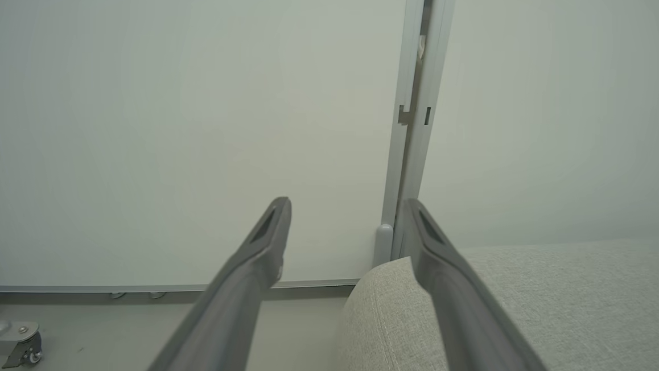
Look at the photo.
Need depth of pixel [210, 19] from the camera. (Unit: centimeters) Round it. Approximately 48 centimeters.
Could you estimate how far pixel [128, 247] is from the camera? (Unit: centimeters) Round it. The camera is 63 centimeters from pixel [128, 247].
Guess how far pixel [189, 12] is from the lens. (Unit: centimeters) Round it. Roughly 48 centimeters from the viewpoint.
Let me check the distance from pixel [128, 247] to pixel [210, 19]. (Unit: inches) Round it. Around 20 inches, point to point.
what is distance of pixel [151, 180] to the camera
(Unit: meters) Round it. About 0.58 meters.
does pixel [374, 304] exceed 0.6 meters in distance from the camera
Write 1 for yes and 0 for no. 0
